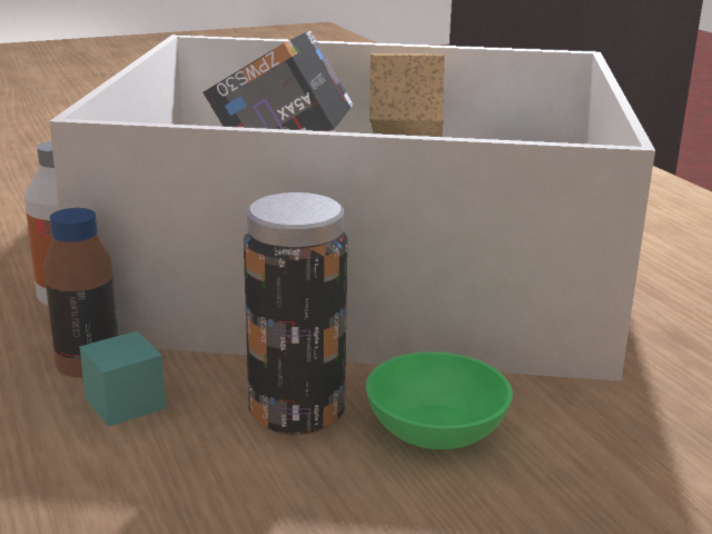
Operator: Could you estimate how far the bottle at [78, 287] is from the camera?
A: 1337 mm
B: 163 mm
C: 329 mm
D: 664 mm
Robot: D
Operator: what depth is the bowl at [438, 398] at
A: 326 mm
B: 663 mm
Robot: B
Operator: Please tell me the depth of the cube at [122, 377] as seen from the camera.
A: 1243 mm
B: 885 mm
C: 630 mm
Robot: C
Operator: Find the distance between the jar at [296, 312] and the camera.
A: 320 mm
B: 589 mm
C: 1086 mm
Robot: B
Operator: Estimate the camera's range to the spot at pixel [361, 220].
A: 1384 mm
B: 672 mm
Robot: B
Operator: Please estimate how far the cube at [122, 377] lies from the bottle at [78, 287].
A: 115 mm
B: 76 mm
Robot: B
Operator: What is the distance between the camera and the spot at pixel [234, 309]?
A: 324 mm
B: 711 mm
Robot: B
